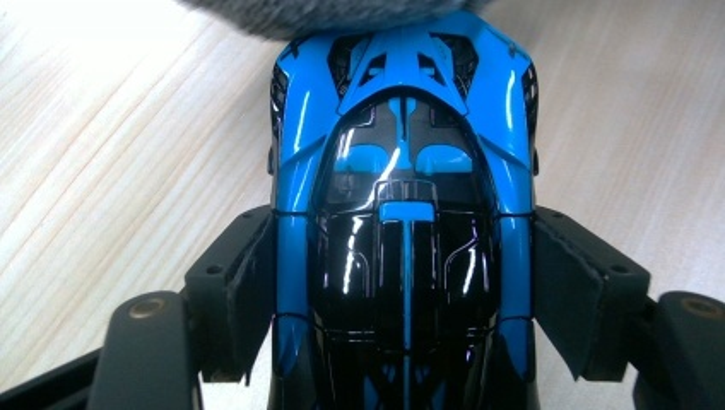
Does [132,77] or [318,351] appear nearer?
[318,351]

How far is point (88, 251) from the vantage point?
0.504 ft

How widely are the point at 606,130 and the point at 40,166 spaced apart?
9.77 inches

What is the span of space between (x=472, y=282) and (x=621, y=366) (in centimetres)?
2.8

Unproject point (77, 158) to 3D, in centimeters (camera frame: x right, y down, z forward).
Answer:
(-12.8, -2.1, 16.5)

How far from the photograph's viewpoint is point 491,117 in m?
0.082

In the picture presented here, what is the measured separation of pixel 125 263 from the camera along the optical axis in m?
0.152

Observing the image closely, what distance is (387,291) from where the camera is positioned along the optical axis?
0.072 m

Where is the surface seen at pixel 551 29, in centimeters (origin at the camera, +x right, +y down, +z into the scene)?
(8.7, -8.1, 17.0)

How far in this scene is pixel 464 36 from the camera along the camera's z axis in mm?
86

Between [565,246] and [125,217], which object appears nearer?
[565,246]

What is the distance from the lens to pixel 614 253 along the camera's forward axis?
0.066 m

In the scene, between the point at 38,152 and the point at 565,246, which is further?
the point at 38,152

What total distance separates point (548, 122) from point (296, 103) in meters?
0.121

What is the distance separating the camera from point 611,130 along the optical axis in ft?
0.512

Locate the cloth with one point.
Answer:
[334, 14]

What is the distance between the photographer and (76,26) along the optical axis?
0.602 ft

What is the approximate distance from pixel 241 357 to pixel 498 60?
0.082 m
